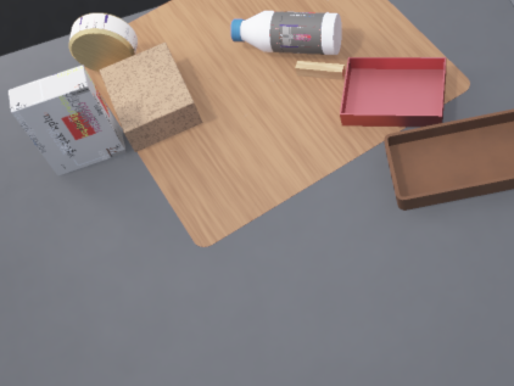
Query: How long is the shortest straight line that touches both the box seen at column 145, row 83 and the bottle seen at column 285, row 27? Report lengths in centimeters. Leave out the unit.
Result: 8.1
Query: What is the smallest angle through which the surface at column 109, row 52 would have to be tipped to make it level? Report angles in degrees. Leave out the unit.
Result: 90
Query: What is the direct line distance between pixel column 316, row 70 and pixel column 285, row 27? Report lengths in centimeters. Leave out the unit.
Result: 6.7
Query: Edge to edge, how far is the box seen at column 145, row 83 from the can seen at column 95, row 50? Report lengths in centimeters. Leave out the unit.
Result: 1.0
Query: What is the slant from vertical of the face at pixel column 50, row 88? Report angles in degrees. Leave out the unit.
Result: 90
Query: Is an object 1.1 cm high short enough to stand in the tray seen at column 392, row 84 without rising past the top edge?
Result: yes
